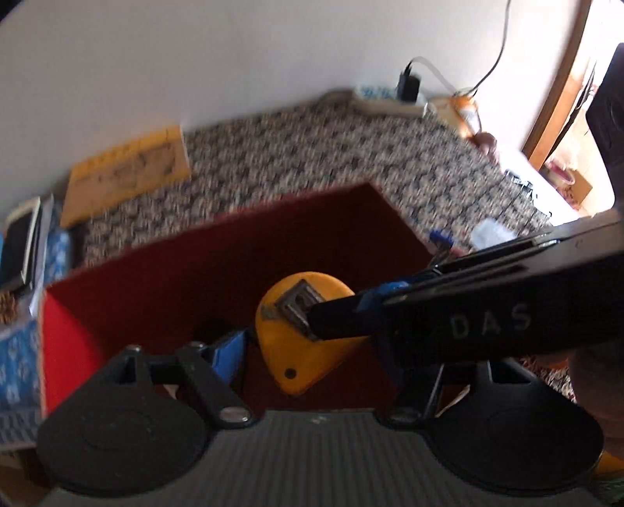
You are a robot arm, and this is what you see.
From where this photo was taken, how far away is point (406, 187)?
0.422 meters
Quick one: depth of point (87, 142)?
0.391 meters
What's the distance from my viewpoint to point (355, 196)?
0.237 meters
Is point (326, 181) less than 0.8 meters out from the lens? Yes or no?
yes
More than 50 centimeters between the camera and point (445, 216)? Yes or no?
no
